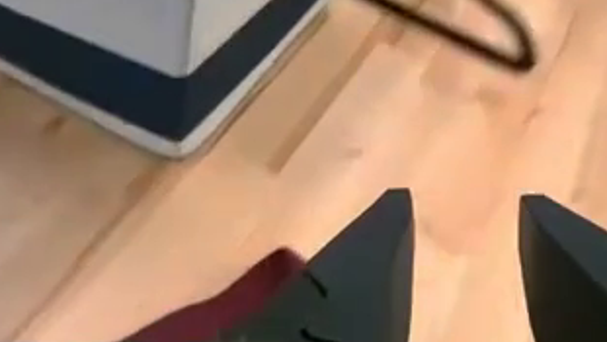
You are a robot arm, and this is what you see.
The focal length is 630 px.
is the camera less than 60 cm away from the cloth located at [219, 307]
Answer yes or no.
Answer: Yes.
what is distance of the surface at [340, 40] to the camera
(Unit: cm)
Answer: Looks like 48.4 cm.
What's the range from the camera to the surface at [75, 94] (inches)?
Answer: 14.8 in.
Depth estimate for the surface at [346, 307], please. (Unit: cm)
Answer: It's about 6.7 cm away.
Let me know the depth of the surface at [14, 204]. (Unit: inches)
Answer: Looks like 14.5 in.
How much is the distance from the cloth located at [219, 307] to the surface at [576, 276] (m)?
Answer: Looks like 0.284 m.
